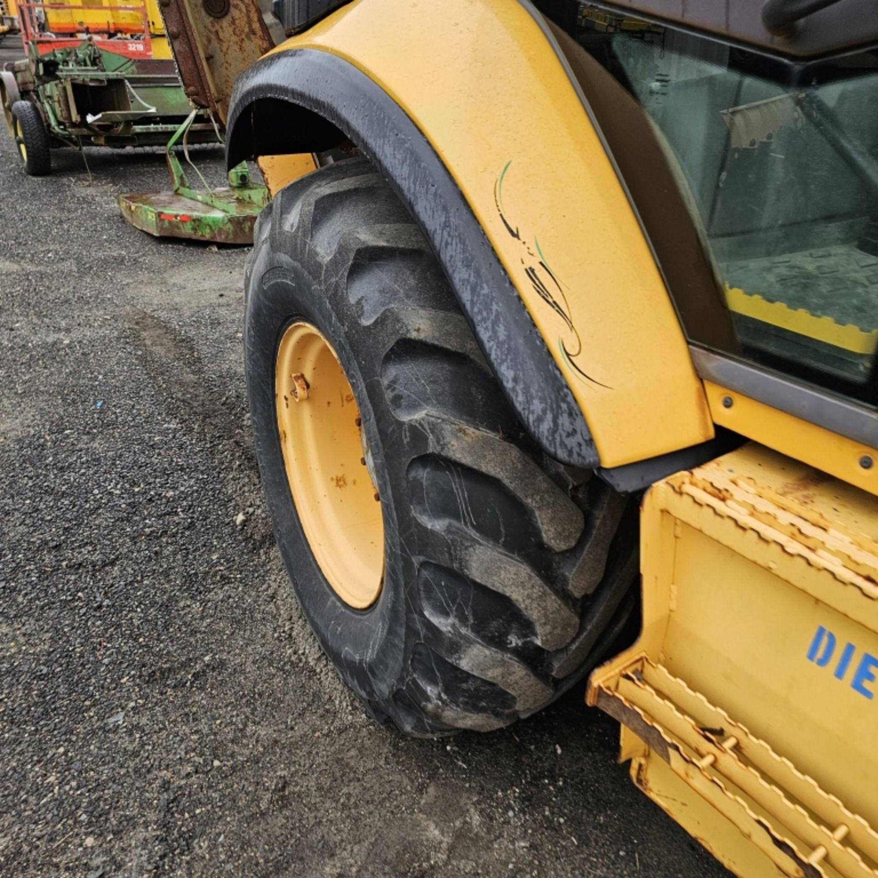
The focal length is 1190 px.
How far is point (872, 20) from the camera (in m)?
1.67
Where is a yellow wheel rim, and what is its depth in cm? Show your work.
Location: (330, 464)
Endpoints: (296, 325), (362, 607)
Apparent size = √((362 - 296)² + (607 - 325)²) = 290 px
Actual size ≈ 69.4 cm
Depth = focal length · actual size / apparent size = 1190 · 69.4 / 290 = 284.8 cm
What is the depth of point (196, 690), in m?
2.76
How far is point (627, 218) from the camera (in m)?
1.94
